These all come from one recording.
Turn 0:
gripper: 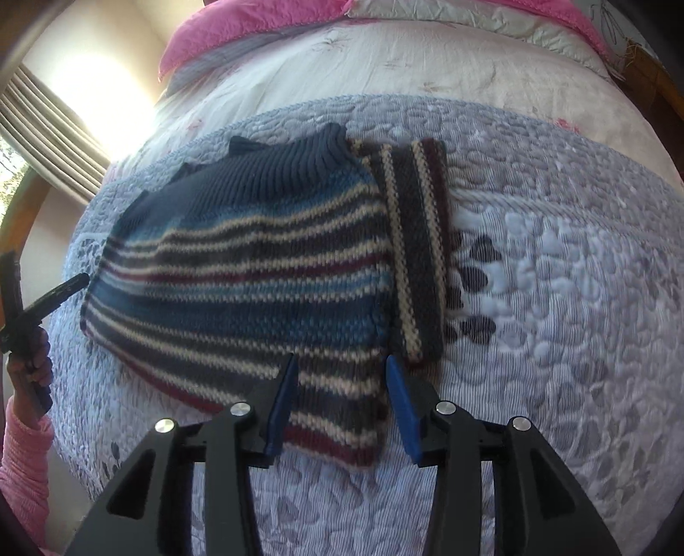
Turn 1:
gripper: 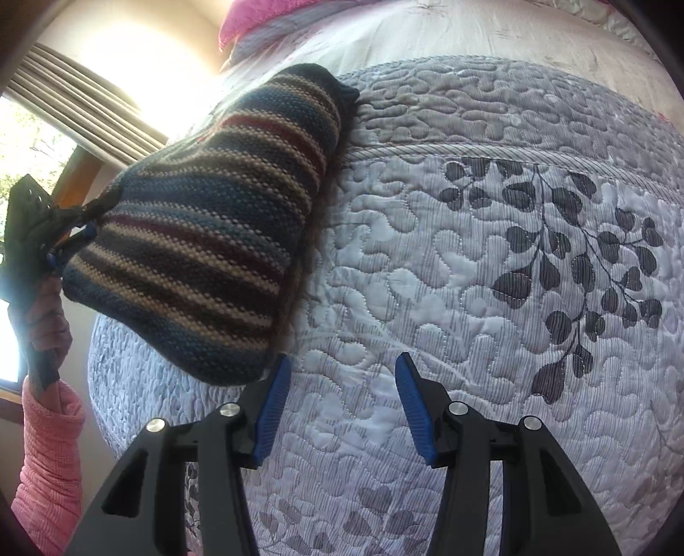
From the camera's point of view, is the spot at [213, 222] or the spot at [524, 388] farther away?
the spot at [213, 222]
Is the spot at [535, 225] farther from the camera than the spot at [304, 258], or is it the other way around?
the spot at [304, 258]
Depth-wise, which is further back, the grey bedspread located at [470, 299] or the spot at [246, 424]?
the grey bedspread located at [470, 299]
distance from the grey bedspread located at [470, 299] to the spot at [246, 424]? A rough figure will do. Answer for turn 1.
about 134 mm
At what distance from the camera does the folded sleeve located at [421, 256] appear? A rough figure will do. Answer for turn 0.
about 164 mm
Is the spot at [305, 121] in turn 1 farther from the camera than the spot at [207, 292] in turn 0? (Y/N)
N
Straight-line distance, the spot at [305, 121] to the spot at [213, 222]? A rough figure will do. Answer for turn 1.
about 106 mm
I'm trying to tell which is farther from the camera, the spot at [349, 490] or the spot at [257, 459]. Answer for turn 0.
the spot at [349, 490]
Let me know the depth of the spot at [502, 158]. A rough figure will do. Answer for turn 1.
about 152 mm
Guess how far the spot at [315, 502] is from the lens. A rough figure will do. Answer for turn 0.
about 144 mm
